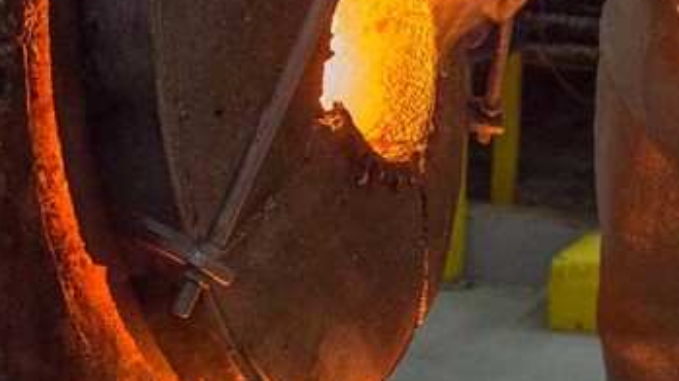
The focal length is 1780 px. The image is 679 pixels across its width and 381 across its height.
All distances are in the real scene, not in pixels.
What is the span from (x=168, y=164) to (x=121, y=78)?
0.24 ft

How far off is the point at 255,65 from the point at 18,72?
203 millimetres

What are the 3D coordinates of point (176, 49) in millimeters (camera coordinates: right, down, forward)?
(-123, -107, 1372)

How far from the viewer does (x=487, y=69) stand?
2.03 metres

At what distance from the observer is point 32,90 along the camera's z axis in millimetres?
1392

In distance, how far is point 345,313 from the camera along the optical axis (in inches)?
64.0

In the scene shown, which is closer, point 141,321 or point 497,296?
point 141,321

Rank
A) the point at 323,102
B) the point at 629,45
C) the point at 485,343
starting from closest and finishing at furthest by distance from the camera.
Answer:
the point at 323,102 → the point at 629,45 → the point at 485,343

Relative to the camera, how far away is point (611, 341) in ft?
7.08

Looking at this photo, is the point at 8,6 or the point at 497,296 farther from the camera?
the point at 497,296

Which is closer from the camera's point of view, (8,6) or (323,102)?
(8,6)

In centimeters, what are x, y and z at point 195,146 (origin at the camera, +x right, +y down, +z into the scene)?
(-11, -3, 139)

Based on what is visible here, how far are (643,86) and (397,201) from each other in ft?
1.40

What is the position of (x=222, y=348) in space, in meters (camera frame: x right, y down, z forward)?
(-0.09, 0.13, 1.45)

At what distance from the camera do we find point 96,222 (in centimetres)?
142

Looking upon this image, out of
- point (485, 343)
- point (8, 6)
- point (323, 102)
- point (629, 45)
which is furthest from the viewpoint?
point (485, 343)

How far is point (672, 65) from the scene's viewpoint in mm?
1943

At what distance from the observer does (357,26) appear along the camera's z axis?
5.84ft

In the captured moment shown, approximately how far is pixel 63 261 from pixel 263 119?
20 centimetres

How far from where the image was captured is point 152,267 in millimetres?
1437

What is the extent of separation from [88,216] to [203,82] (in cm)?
14

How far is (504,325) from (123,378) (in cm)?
270

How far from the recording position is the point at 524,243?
460 centimetres
